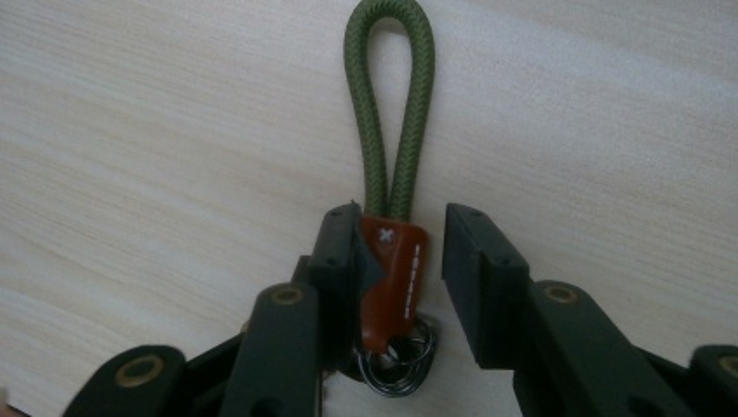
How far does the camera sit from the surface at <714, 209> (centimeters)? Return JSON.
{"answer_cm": 11}
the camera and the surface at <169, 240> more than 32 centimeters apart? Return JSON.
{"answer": false}
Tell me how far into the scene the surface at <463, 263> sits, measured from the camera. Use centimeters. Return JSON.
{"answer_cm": 8}
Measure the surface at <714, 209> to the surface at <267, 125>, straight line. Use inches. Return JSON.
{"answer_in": 6}
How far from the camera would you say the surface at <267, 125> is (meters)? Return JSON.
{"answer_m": 0.14}
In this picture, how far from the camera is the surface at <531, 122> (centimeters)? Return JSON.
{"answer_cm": 12}
